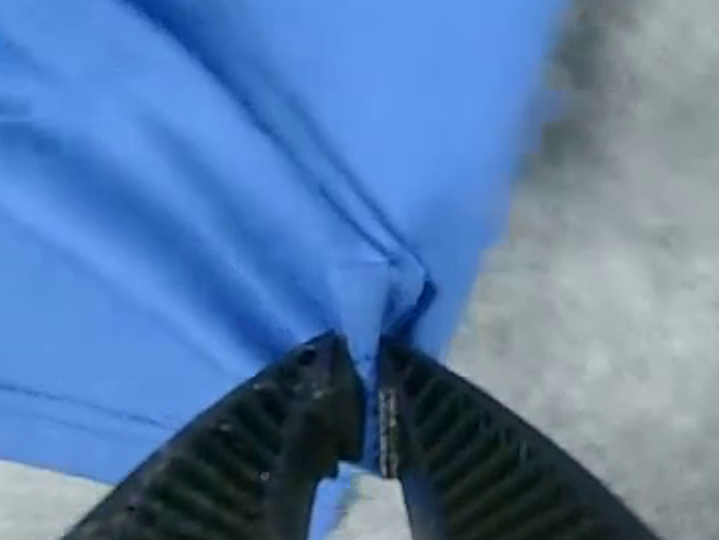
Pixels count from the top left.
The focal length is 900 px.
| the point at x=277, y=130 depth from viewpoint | 163 millimetres |
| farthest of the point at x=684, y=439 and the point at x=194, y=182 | the point at x=684, y=439 |
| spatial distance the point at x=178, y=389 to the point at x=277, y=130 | 54 millimetres |
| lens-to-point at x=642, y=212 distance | 176 millimetres |
